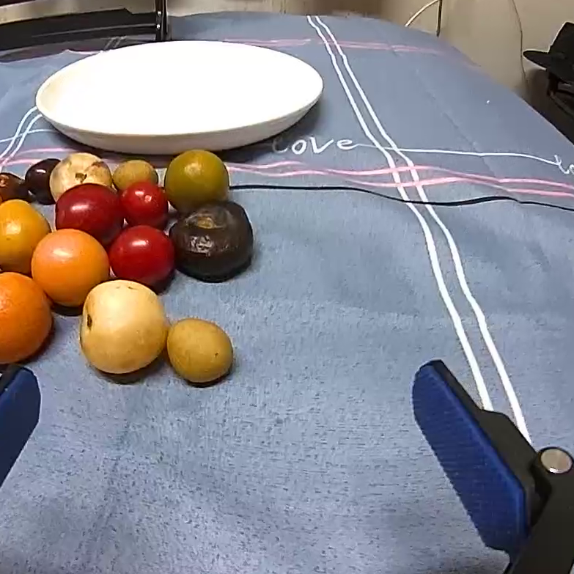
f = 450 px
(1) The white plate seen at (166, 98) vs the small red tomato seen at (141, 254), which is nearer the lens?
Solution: The small red tomato.
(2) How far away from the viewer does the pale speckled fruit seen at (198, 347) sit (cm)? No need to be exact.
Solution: About 17 centimetres.
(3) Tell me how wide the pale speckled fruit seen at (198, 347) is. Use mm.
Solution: About 26 millimetres.
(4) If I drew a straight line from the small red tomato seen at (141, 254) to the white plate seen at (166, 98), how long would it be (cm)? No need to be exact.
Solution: About 25 centimetres.
